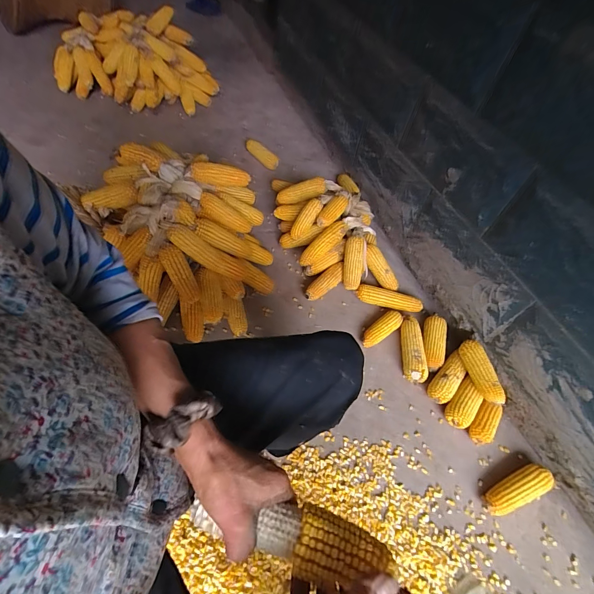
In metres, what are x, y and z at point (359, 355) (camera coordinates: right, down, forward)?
(0.085, 0.080, 0.445)

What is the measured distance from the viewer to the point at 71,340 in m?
0.18

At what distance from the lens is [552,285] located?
686 millimetres

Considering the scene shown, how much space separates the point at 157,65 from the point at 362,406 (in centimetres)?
156.7

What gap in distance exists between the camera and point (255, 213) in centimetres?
100.3

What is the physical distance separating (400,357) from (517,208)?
0.47m

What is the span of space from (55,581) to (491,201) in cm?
92.2

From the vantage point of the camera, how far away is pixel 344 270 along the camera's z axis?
1048 mm

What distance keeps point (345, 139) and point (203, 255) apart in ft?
2.79

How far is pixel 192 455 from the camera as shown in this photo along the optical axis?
275 millimetres

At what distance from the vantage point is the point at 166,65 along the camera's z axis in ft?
4.57

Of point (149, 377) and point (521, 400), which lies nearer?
point (149, 377)

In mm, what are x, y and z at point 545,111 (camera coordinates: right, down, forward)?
(478, -356, 631)

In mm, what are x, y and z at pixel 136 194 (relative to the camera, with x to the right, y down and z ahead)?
(-411, -262, 840)

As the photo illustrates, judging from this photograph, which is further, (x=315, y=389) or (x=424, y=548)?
(x=424, y=548)

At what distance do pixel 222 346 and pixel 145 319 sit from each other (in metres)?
0.14

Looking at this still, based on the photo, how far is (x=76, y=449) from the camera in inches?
6.15

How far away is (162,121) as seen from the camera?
4.977 ft

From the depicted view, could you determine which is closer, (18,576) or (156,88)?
(18,576)

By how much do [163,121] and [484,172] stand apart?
139.9 centimetres

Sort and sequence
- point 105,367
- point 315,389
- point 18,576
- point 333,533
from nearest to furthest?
point 18,576 → point 105,367 → point 333,533 → point 315,389

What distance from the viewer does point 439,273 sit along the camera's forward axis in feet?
3.25

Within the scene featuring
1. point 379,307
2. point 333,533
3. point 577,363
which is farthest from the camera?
point 379,307
